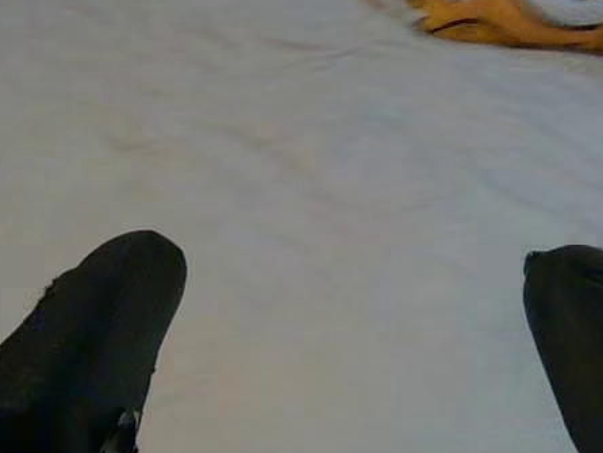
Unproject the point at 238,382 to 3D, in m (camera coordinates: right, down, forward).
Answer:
(-0.036, 0.089, 0.319)

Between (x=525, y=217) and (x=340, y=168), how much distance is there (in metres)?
0.15

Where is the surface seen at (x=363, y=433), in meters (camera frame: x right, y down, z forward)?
(0.032, 0.109, 0.291)

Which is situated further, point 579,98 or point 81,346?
point 579,98

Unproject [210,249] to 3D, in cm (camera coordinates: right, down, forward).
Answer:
(-6.6, 1.7, 40.7)

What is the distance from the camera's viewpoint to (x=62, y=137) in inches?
21.78

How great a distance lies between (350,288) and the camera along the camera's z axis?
368 mm

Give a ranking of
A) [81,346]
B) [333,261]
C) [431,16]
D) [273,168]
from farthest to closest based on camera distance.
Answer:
[431,16], [273,168], [333,261], [81,346]

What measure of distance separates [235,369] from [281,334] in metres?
0.04

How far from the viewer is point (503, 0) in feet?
2.01

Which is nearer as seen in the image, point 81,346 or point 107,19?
point 81,346

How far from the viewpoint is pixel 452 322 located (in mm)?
339

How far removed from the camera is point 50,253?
0.41 m

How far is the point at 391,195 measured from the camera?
438 millimetres

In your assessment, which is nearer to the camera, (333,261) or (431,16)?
(333,261)

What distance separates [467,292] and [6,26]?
0.79 m

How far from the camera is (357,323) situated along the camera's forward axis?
345 mm

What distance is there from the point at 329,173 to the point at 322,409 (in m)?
0.22

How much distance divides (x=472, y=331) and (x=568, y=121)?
0.866ft

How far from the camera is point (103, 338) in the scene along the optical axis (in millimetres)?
70

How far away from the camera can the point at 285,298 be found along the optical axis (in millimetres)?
366

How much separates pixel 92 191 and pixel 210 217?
115mm

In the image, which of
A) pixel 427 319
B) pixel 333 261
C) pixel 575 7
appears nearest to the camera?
pixel 427 319
